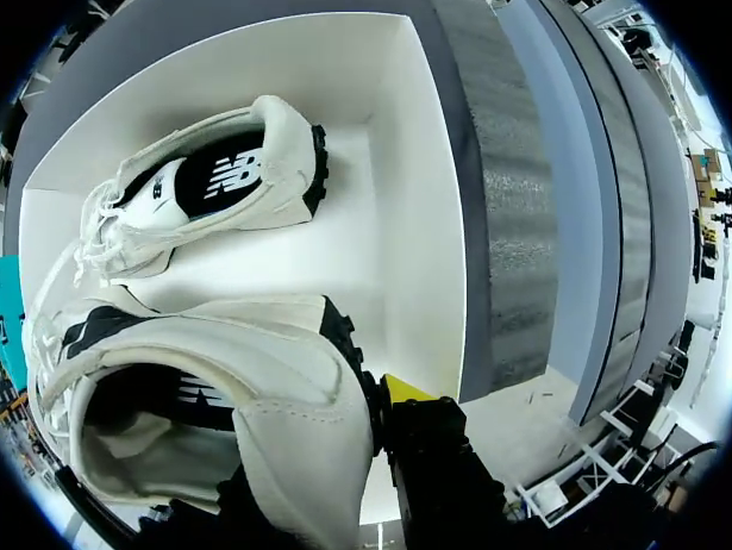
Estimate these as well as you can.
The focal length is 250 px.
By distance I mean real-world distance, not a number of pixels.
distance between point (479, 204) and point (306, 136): 19 cm
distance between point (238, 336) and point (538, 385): 183 cm
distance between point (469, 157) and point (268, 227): 21 cm
